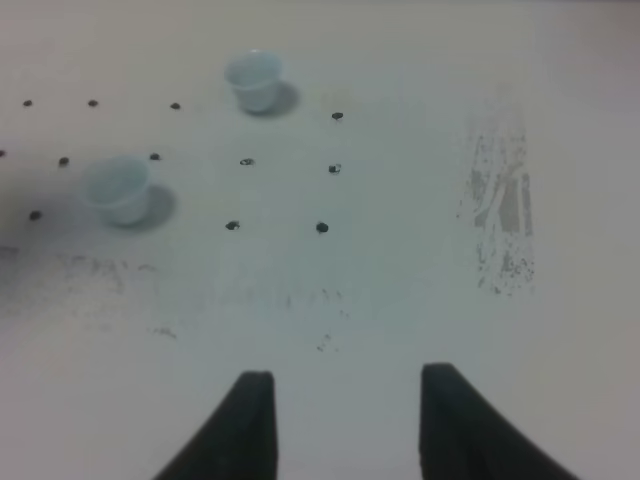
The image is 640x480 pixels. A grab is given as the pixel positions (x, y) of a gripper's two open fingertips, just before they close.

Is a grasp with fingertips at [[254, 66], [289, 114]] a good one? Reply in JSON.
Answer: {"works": true}

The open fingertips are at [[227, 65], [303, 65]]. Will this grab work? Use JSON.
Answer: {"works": false, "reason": "misses"}

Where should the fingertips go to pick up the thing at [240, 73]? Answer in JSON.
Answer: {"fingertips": [[218, 101], [297, 87]]}

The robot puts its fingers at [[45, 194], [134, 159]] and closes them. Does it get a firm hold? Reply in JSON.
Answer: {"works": false, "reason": "misses"}

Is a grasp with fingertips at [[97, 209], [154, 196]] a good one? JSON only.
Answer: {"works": false, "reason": "too_narrow"}

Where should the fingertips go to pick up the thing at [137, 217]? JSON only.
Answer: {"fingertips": [[78, 224], [170, 185]]}

